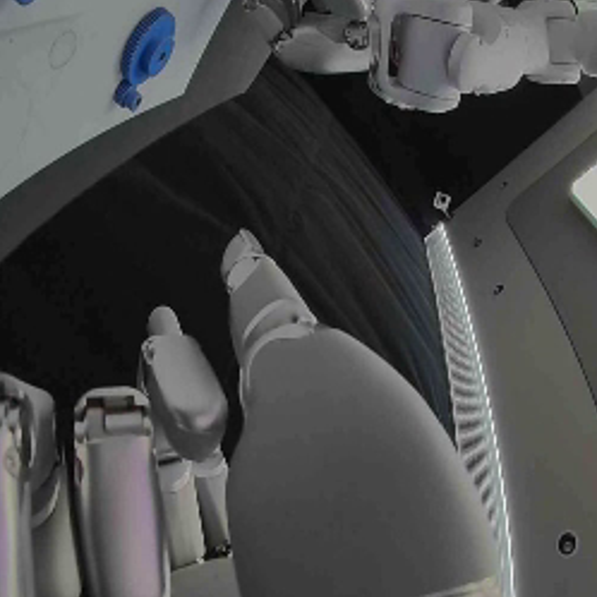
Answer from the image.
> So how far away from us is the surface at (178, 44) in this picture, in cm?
Roughly 31.4 cm from the viewpoint.
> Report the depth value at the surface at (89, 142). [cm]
Around 30.6 cm.
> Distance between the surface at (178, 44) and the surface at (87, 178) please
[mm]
That's roughly 171 mm.
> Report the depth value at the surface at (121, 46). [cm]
Estimated at 22.2 cm.
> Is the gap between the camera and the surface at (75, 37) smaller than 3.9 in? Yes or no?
no
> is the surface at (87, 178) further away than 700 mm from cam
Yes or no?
no
